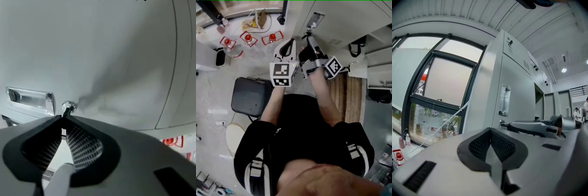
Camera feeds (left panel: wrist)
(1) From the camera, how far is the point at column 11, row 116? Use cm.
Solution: 16.1
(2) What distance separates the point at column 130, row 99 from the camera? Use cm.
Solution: 13.5
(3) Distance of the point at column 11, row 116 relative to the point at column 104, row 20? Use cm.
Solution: 25.8
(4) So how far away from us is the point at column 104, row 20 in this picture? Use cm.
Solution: 8.6
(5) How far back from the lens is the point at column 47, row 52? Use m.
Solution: 0.098
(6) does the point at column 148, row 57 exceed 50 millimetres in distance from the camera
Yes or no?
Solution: yes
